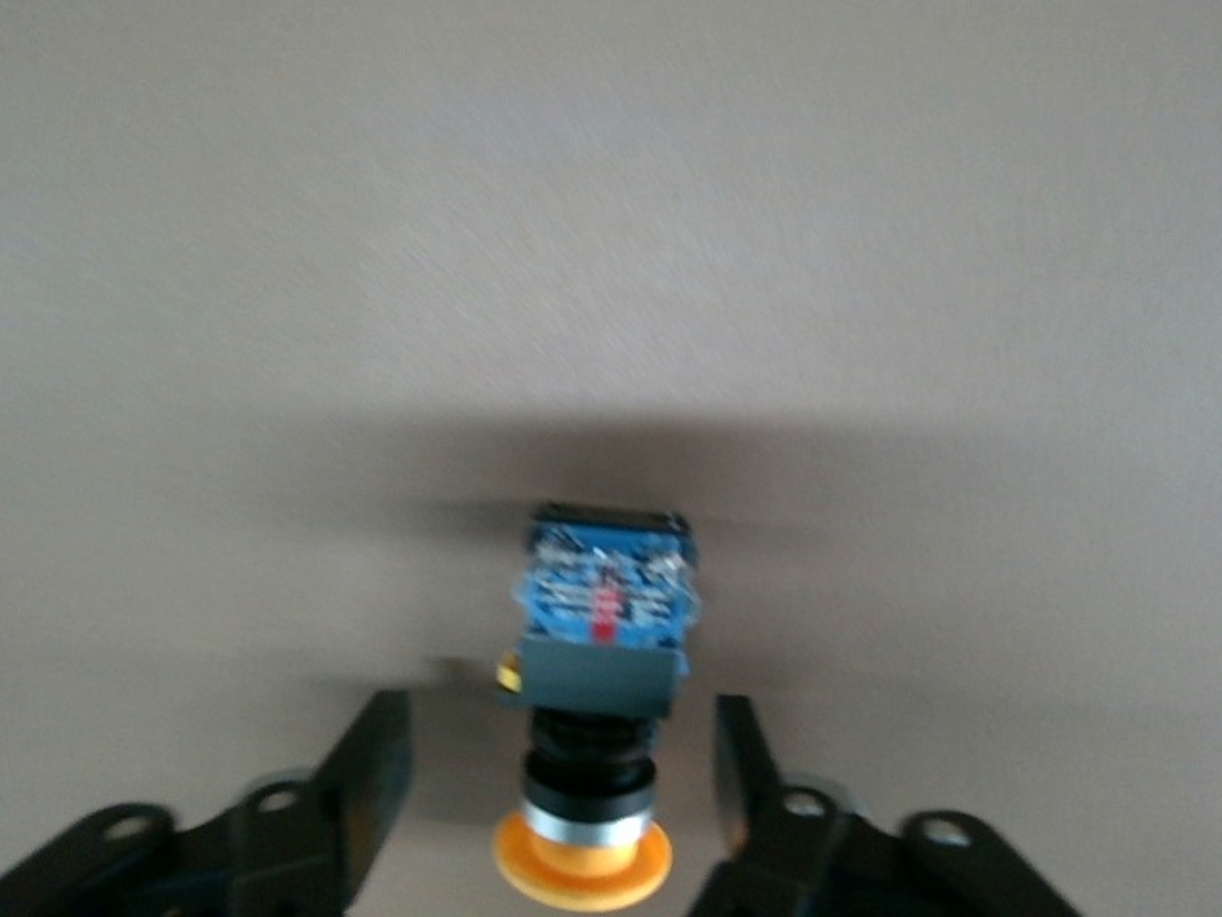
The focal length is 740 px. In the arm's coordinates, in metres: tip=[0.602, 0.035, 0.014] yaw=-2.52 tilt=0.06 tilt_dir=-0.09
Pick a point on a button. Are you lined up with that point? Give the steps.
Button: pixel (583, 839)
Going straight down, the gripper lands at: (567, 730)
Offset right in the image ≈ 0.005 m
Offset up in the image ≈ -0.016 m
Image right, in the arm's axes = (cos(yaw), sin(yaw)) = (cos(-2.52), sin(-2.52)) = (-0.813, -0.582)
Image up, in the arm's axes = (-sin(yaw), cos(yaw)) = (0.582, -0.813)
Move = offset right × image right + offset up × image up = 0.005 × (-0.813, -0.582) + (-0.016) × (0.582, -0.813) = (-0.013, 0.010) m
New position = tip + move = (0.602, 0.035) + (-0.013, 0.010) = (0.589, 0.045) m
Distance to move = √((-0.013)² + 0.010²) = 0.016 m
Lined up (within 0.02 m)? 0.016 < 0.02, so yes
